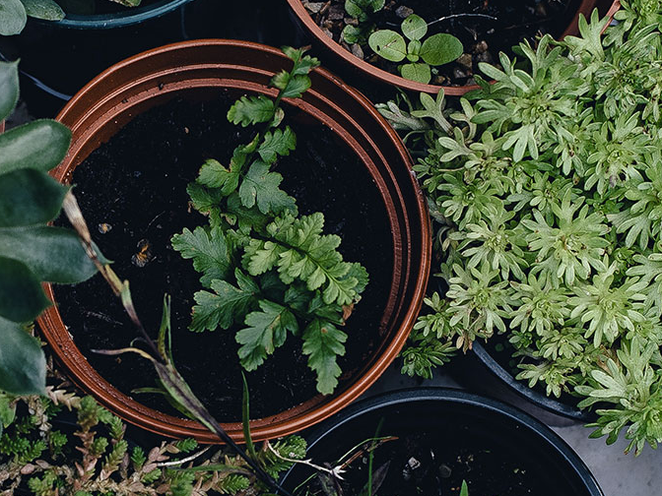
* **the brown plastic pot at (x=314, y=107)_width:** 4.3 inches
